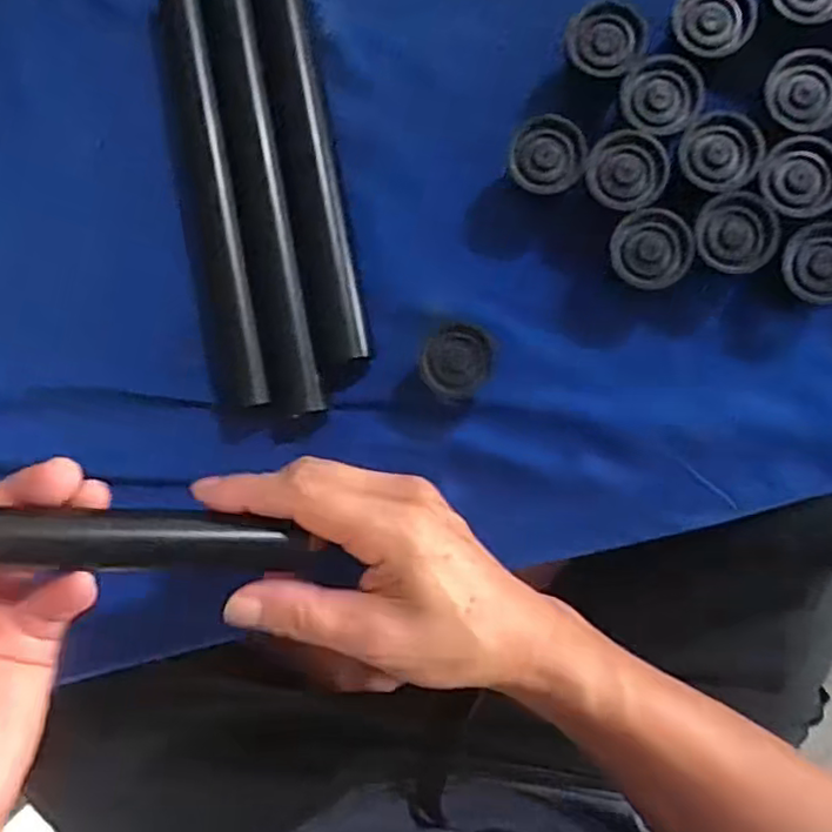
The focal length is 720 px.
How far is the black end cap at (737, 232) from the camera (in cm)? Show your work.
Opposite edges: (693, 232), (781, 232)
Real size ≈ 3.9 cm
Size in the image = 781 - 693 = 88 px
Depth = focal length · real size / size in the image = 720 · 3.9 / 88 = 31.9 cm
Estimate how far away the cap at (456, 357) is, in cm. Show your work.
Opposite edges: (456, 322), (456, 402)
Real size ≈ 3.8 cm
Size in the image = 402 - 322 = 80 px
Depth = focal length · real size / size in the image = 720 · 3.8 / 80 = 34.2 cm
